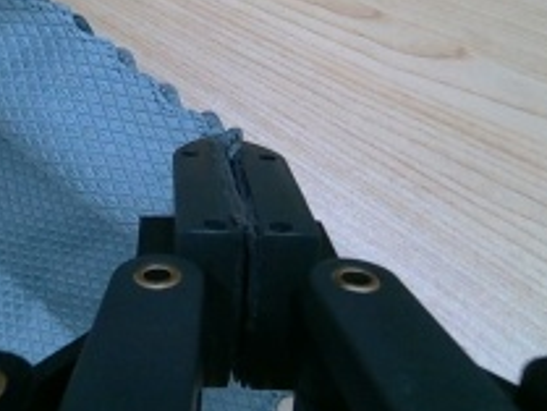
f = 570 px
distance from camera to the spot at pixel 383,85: 201mm.
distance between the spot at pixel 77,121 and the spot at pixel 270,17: 121mm.
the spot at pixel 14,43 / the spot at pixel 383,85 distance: 124mm.
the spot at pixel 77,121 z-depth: 117mm.
